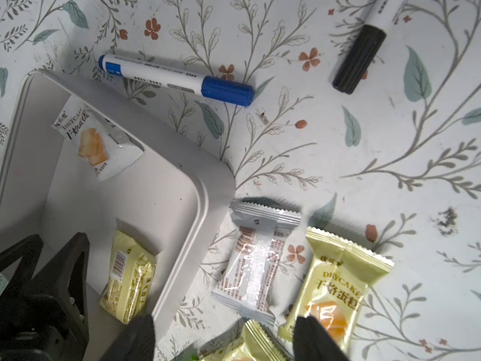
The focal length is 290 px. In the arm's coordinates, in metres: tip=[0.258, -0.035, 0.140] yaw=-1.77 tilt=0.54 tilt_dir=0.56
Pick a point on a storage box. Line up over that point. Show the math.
Storage box: pixel (166, 200)
Where the gripper would land: (293, 229)
Error right in the picture ≈ -0.111 m
Error up in the picture ≈ 0.010 m
Picture right, in the arm's axes = (cos(yaw), sin(yaw)) = (cos(-1.77), sin(-1.77)) = (-0.198, -0.980)
Picture up, in the arm's axes = (-sin(yaw), cos(yaw)) = (0.980, -0.198)
Move = error right × picture right + error up × picture up = -0.111 × (-0.198, -0.980) + 0.010 × (0.980, -0.198) = (0.032, 0.107) m
Target = tip + move = (0.258, -0.035) + (0.032, 0.107) = (0.290, 0.072) m
Length of the move = √(0.032² + 0.107²) = 0.112 m
Lined up before the move (within 0.02 m)? 0.112 ≥ 0.02, so no
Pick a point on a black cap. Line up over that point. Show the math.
Black cap: pixel (362, 52)
Where the gripper would land: (293, 229)
Error right in the picture ≈ 0.041 m
Error up in the picture ≈ 0.110 m
Picture right, in the arm's axes = (cos(yaw), sin(yaw)) = (cos(-1.77), sin(-1.77)) = (-0.198, -0.980)
Picture up, in the arm's axes = (-sin(yaw), cos(yaw)) = (0.980, -0.198)
Move = error right × picture right + error up × picture up = 0.041 × (-0.198, -0.980) + 0.110 × (0.980, -0.198) = (0.100, -0.062) m
Target = tip + move = (0.258, -0.035) + (0.100, -0.062) = (0.358, -0.097) m
Length of the move = √(0.100² + (-0.062)²) = 0.118 m
Lined up before the move (within 0.02 m)? 0.118 ≥ 0.02, so no
